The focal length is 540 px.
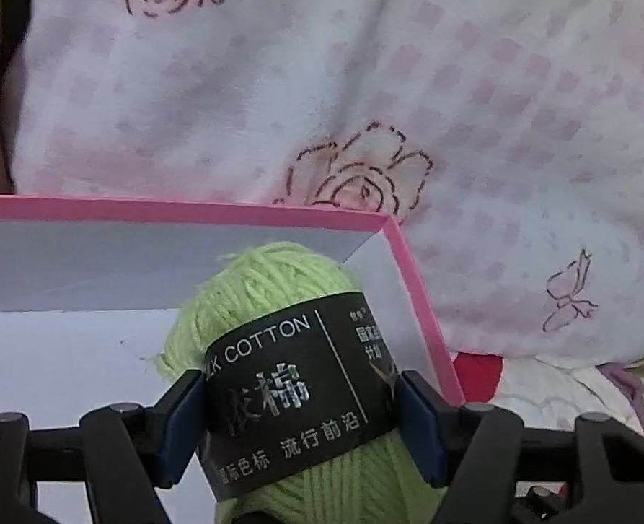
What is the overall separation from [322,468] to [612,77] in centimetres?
30.7

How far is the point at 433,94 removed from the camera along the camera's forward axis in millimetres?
283

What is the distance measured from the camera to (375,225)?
0.966ft

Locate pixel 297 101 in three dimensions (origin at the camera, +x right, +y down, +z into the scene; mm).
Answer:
(-12, -80, 261)

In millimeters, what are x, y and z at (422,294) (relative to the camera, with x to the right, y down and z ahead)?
(51, 16, 273)

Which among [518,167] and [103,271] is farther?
[518,167]

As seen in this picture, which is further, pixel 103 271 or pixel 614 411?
pixel 614 411

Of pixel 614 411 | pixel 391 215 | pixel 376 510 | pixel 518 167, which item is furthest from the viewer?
pixel 614 411

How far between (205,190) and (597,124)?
0.257 meters

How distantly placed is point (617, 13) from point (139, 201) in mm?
295

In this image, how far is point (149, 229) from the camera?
235mm

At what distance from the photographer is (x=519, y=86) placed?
291 mm

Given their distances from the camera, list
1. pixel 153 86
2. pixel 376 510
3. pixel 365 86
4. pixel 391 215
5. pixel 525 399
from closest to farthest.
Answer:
pixel 376 510 → pixel 153 86 → pixel 365 86 → pixel 391 215 → pixel 525 399

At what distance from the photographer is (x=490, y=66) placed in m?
0.279

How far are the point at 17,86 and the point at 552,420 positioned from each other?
474 mm

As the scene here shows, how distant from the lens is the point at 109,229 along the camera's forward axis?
0.225 meters

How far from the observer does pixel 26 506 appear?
0.060 m

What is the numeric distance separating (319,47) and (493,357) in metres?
0.303

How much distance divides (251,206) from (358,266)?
0.090m

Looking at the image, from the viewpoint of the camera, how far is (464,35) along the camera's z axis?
0.263 m

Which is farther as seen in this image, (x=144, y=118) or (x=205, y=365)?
(x=144, y=118)

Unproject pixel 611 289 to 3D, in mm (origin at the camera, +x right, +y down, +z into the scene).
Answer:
(246, 24, 409)

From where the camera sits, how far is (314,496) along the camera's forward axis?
0.129m
